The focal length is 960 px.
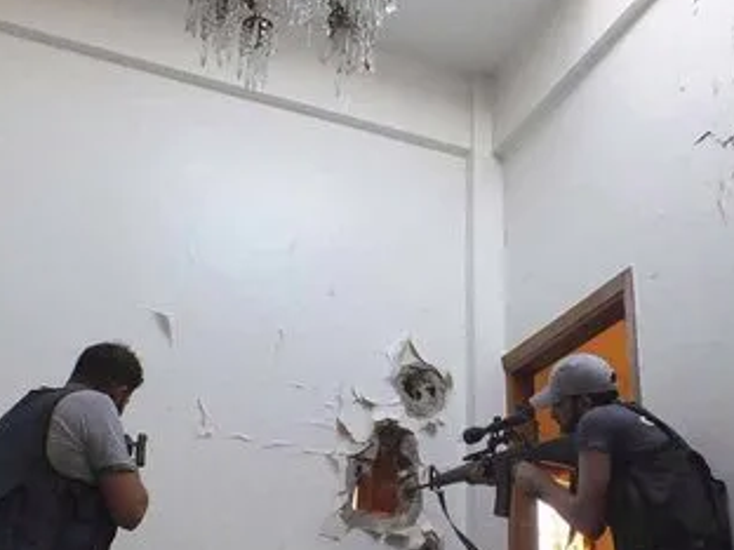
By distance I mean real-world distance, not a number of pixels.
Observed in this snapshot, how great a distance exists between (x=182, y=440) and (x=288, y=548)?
53cm

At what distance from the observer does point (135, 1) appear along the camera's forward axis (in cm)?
409

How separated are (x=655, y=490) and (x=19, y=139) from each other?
262 cm

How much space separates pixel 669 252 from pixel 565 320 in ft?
1.96

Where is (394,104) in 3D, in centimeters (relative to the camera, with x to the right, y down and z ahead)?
(13, -74, 430)

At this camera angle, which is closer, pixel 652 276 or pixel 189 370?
pixel 652 276

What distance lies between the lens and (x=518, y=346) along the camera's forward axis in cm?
375

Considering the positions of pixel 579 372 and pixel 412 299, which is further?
pixel 412 299

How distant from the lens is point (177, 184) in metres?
3.82

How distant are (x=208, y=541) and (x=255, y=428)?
17.3 inches

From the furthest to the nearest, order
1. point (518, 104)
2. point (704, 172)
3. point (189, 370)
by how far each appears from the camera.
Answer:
1. point (518, 104)
2. point (189, 370)
3. point (704, 172)

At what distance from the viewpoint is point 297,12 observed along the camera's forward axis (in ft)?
9.16

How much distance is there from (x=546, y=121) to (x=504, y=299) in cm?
76

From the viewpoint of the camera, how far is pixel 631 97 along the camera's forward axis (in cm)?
334

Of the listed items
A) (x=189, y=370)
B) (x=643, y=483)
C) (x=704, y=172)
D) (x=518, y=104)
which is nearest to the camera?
(x=643, y=483)

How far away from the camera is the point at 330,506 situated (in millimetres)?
3496

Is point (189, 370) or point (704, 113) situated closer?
point (704, 113)

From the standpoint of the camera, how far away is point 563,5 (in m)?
3.98

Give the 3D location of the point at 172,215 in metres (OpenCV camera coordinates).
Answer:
(-0.72, -0.22, 3.75)

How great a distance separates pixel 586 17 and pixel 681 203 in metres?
1.14

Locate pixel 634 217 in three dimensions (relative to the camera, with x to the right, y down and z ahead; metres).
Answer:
(0.89, -0.19, 3.15)

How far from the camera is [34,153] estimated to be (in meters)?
3.67

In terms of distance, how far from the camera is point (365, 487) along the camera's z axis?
3596mm
